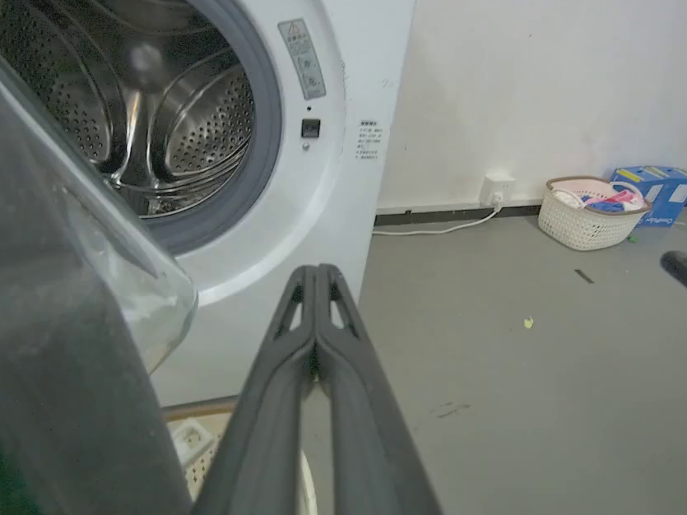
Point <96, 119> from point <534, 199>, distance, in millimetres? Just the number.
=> 1281
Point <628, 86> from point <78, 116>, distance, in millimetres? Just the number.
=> 1455
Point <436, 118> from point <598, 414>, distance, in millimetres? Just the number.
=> 782
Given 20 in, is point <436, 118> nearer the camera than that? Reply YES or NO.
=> NO.
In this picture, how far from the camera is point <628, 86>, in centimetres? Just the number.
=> 120.9
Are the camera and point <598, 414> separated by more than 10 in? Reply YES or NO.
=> YES.
